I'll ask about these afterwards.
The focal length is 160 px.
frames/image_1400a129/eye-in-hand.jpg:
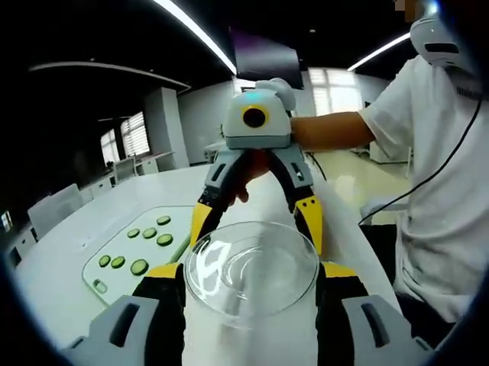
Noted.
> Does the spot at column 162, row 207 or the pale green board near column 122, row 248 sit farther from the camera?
the spot at column 162, row 207
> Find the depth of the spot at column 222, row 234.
14.4 cm
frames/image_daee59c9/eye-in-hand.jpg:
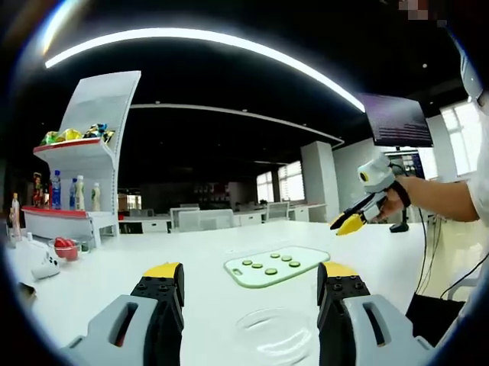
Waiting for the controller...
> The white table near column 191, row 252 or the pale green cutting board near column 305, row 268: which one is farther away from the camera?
the white table
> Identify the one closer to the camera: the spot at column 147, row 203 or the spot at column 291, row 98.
the spot at column 291, row 98
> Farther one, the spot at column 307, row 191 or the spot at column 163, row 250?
the spot at column 307, row 191
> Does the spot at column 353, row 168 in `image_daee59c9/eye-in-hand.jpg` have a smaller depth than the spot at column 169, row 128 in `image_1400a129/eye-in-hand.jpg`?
no
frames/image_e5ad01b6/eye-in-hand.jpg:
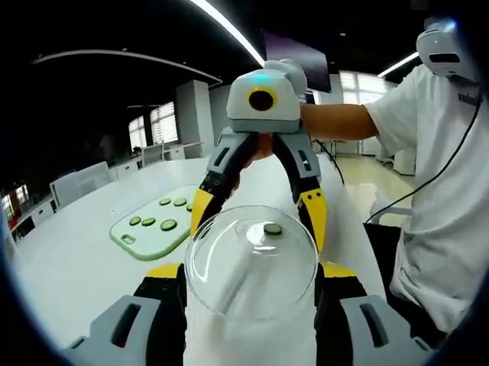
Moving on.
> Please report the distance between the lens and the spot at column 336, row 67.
325.2 cm
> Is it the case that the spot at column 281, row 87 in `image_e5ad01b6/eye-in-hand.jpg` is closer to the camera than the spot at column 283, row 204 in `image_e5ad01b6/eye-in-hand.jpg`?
yes
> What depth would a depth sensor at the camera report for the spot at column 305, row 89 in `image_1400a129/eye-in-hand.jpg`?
390.2 cm
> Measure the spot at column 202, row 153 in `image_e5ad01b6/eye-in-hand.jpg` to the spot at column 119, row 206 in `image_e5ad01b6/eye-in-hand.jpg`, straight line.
412.7 cm
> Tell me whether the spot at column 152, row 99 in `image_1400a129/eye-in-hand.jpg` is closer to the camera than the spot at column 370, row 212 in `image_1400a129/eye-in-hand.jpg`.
no
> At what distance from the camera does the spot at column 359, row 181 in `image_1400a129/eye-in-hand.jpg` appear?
201.9 cm
